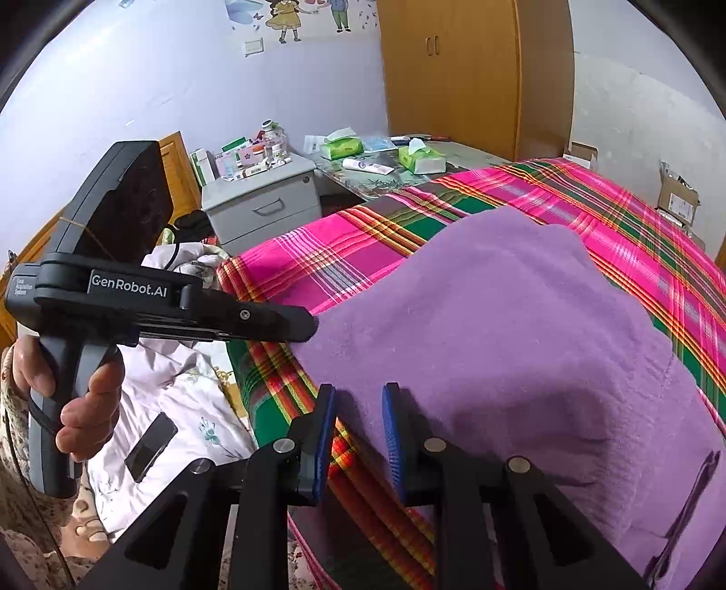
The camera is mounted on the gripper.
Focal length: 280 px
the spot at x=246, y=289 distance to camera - 22.4 centimeters
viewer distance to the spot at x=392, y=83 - 106.6 centimeters
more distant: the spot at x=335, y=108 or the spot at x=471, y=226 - the spot at x=335, y=108
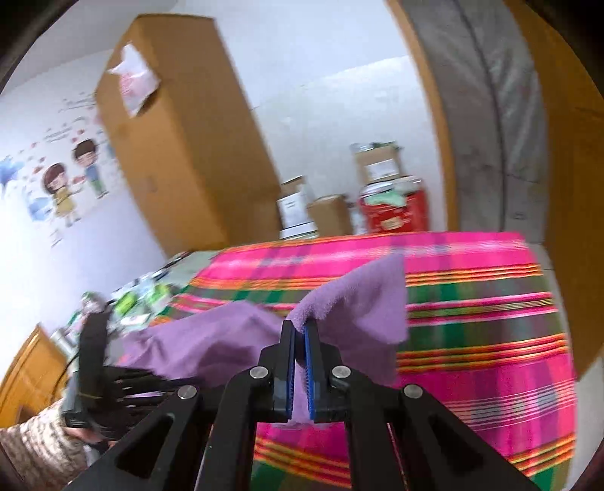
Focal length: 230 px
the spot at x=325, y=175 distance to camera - 125.4 centimeters
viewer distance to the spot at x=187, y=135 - 81.5 centimeters
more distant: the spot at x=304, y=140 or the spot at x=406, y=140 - the spot at x=304, y=140
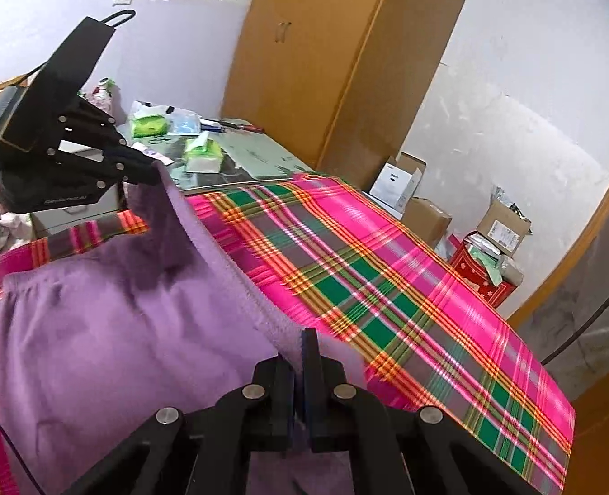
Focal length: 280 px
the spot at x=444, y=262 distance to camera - 48.8 centimeters
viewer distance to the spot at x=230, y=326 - 23.4 centimeters
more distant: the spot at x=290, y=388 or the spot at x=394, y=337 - the spot at x=394, y=337
